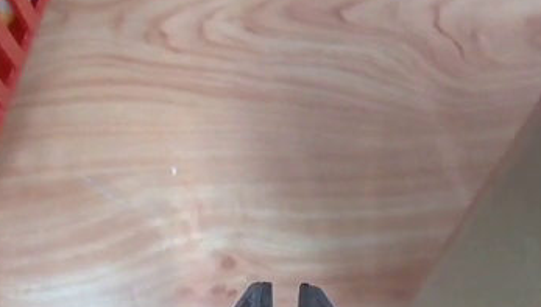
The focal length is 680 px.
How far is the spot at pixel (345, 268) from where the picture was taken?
25.2cm
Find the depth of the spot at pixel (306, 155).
26.2cm
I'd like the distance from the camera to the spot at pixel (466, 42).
27.9cm
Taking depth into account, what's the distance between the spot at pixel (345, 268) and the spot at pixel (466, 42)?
10.6cm
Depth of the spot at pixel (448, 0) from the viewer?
28.2cm
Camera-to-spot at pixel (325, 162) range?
26.2cm
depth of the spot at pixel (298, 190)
25.8cm
